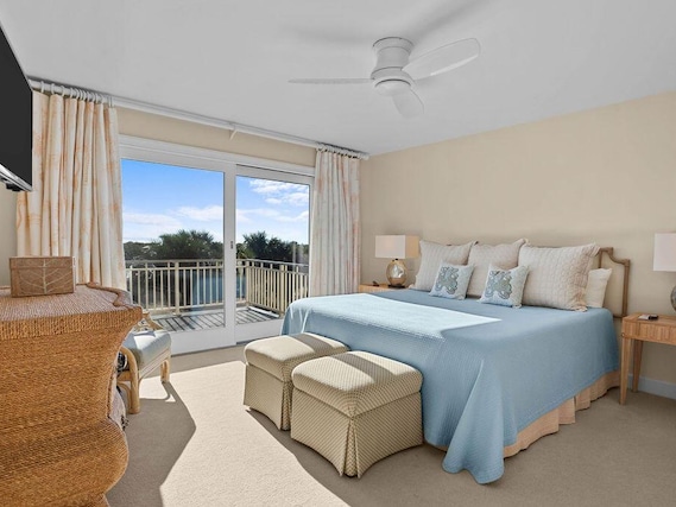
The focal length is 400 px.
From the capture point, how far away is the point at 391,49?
2.39 m

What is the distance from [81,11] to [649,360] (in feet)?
14.6

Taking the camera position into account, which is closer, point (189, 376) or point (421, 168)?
point (189, 376)

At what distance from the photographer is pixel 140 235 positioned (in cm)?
391

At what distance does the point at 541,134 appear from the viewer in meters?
3.70

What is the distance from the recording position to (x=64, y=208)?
327 centimetres

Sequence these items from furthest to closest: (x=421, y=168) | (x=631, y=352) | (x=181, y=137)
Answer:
(x=421, y=168) → (x=181, y=137) → (x=631, y=352)

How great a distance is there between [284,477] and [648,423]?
234 centimetres

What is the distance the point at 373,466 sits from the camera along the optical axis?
6.74ft

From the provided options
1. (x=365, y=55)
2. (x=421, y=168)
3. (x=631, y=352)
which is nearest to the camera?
(x=365, y=55)

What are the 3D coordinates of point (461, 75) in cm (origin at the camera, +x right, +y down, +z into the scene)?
(87, -126, 281)

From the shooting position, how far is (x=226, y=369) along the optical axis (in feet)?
11.9

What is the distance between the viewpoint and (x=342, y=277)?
5.17 meters

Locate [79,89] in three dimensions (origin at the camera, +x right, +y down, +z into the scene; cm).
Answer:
(-206, -131, 330)

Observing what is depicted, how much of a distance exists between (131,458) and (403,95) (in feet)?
8.66

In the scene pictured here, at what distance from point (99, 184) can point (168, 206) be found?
69cm

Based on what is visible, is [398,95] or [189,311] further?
[189,311]

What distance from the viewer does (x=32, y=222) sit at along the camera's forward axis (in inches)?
123

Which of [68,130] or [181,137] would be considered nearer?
[68,130]

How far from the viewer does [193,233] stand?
4192mm

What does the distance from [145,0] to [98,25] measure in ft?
1.46

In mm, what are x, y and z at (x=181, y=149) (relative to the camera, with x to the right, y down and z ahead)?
(-1523, -1020, 3991)

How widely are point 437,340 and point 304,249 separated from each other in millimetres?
3095
